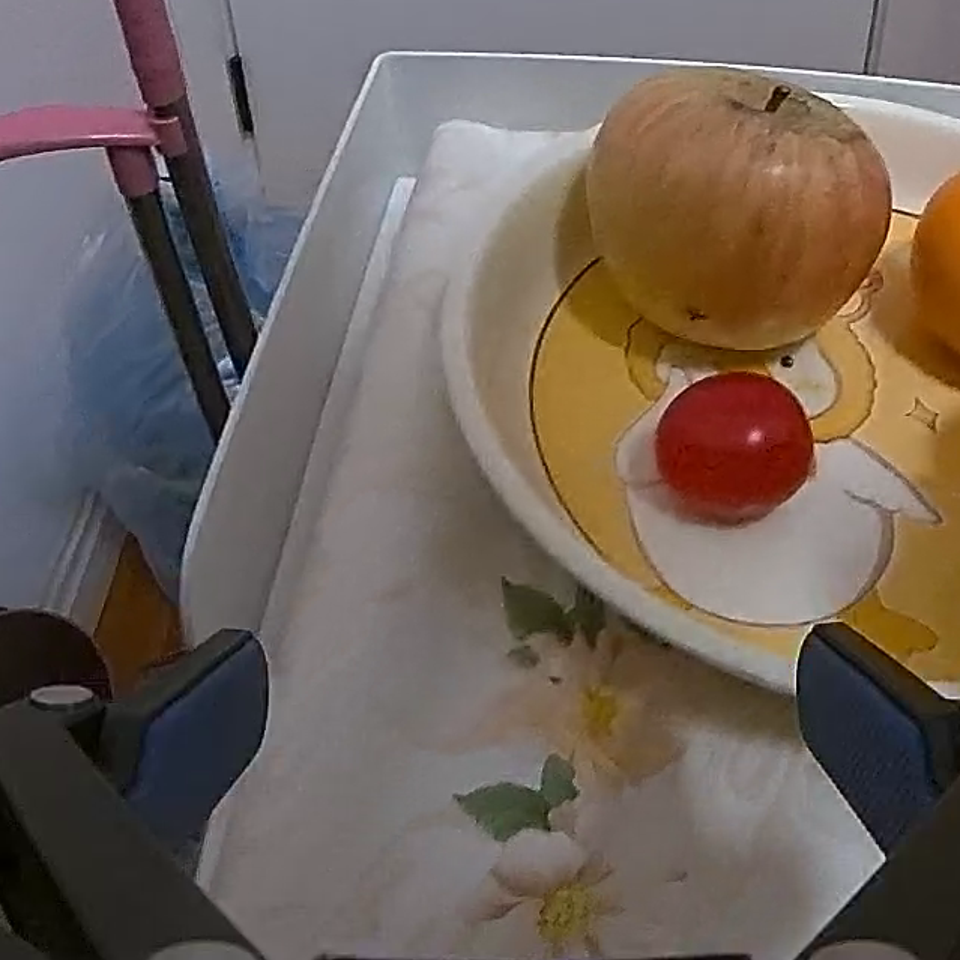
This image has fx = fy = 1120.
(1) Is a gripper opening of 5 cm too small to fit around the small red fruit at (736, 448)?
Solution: No.
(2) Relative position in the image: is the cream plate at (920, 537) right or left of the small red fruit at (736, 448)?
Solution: Right.
